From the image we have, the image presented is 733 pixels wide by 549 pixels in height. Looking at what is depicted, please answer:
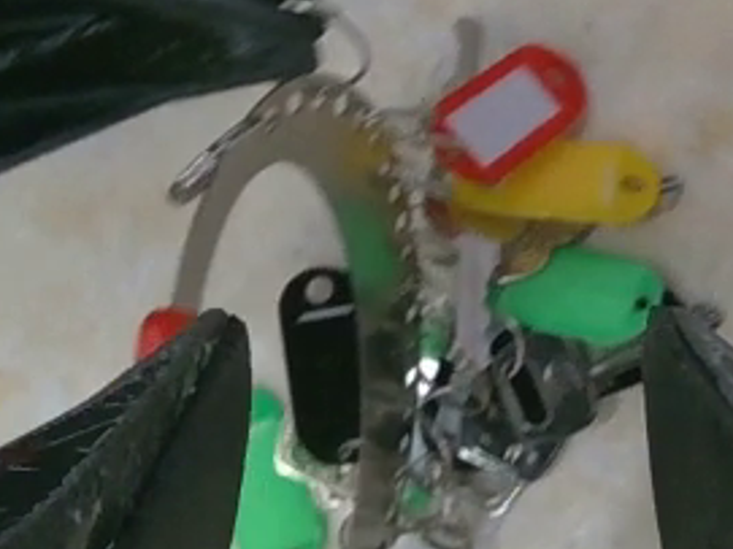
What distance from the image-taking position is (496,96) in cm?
26.9

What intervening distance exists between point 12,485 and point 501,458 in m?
0.19

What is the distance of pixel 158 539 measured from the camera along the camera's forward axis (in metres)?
0.11

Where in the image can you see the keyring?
[279,112]

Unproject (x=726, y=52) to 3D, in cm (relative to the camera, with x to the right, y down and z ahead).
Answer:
(8.5, -5.2, 26.6)

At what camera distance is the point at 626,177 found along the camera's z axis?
0.26m

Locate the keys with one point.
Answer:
(580, 293)

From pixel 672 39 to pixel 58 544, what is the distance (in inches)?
8.79

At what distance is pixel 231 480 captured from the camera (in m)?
0.14

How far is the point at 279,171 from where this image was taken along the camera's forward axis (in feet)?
1.02

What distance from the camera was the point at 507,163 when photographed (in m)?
0.26

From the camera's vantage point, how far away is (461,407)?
0.27 meters

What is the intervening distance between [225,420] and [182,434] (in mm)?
19

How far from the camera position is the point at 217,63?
0.637 feet

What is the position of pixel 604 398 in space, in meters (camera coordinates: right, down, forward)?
(0.056, 0.029, 0.272)

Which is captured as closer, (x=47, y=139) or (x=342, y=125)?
(x=47, y=139)

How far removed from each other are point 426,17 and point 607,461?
0.12m
